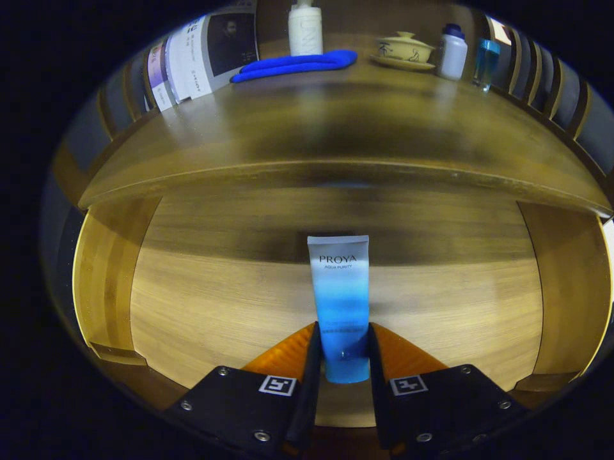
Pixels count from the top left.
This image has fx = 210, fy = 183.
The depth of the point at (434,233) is 6.8in.
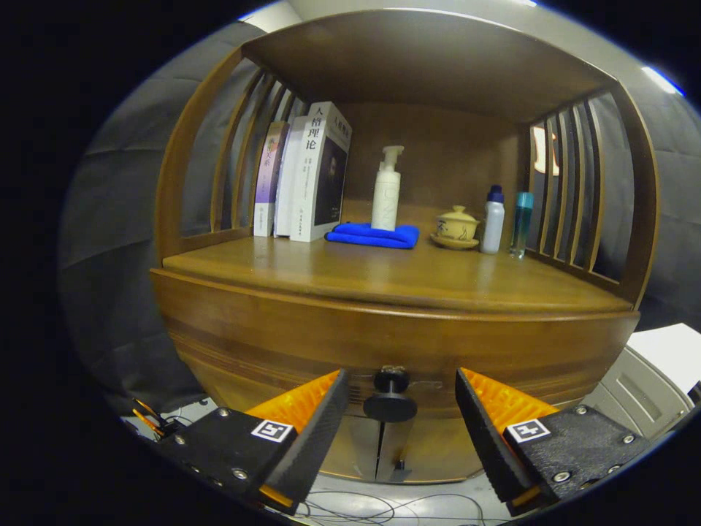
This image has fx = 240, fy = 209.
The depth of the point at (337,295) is 6.7in.
